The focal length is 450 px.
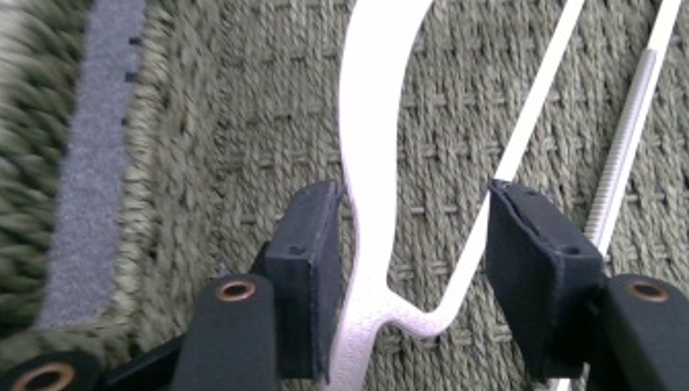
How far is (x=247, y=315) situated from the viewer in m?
0.063

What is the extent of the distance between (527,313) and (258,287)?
49 millimetres

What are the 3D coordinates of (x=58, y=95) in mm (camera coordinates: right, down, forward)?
(-40, -14, 64)

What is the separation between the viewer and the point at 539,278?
0.248 feet

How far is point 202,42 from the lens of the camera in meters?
0.152

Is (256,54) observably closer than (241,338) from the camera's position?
No

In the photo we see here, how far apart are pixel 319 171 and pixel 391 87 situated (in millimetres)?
82

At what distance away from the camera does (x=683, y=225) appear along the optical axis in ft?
0.564

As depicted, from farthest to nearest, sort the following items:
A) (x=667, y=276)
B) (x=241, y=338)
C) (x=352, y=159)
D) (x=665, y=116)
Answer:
1. (x=665, y=116)
2. (x=667, y=276)
3. (x=352, y=159)
4. (x=241, y=338)

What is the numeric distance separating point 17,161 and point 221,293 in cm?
3.1

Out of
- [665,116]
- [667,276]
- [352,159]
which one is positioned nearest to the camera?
[352,159]

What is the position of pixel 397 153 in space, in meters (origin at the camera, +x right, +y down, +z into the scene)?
(0.022, -0.017, 0.177)

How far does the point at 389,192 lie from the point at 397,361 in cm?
8.8

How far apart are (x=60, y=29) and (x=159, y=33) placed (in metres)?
0.050

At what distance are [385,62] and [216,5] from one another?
3.99 inches

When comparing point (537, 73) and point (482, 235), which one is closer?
point (482, 235)

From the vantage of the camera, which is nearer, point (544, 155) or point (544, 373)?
point (544, 373)

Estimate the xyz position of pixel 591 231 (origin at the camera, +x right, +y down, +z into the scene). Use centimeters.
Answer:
(9.6, 1.4, 16.8)

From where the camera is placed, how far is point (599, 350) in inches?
2.66

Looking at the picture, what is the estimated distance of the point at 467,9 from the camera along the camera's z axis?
0.198m

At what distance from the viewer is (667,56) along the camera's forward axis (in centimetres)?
19.5

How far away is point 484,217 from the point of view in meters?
0.171

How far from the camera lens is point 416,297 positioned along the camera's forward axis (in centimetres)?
16.2
